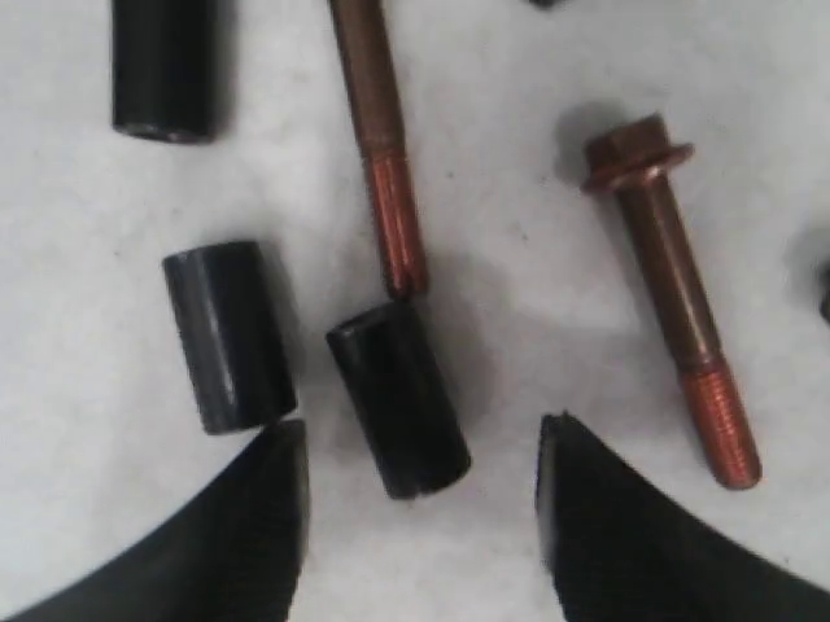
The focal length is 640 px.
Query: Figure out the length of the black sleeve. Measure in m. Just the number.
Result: 0.037
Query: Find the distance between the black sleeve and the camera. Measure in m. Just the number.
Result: 0.123
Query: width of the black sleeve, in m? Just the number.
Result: 0.018
